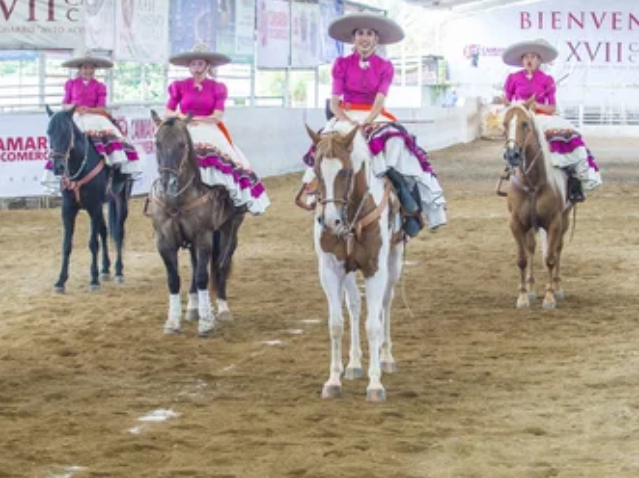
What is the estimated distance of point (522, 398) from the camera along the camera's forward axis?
27.1 ft

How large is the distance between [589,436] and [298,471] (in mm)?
1629

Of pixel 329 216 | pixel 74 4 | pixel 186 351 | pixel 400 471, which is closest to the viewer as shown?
pixel 400 471

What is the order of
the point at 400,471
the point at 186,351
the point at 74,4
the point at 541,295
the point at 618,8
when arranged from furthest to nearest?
1. the point at 618,8
2. the point at 74,4
3. the point at 541,295
4. the point at 186,351
5. the point at 400,471

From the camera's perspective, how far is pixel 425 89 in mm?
47355

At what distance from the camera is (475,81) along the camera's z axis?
55.0m

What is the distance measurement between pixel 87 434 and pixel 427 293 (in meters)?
5.63

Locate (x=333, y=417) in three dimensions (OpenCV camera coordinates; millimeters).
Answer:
(73, 961, 7709)

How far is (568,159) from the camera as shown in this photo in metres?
11.9

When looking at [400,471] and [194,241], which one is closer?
[400,471]

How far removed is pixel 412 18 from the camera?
183 ft

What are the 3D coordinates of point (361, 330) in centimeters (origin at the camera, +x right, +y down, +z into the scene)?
(32, 68, 1066)

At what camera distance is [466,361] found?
30.9 feet

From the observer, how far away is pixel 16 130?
2057cm

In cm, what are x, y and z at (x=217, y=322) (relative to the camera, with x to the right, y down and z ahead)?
(-79, 65, 1100)

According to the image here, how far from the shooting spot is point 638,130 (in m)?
50.9

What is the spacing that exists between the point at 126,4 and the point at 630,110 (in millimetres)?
33422

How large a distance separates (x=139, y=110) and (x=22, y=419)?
50.8ft

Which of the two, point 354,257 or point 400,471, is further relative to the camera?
point 354,257

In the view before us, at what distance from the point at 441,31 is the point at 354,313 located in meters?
48.5

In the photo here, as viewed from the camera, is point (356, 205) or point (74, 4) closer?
point (356, 205)

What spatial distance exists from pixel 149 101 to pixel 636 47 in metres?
33.2

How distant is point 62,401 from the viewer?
821cm
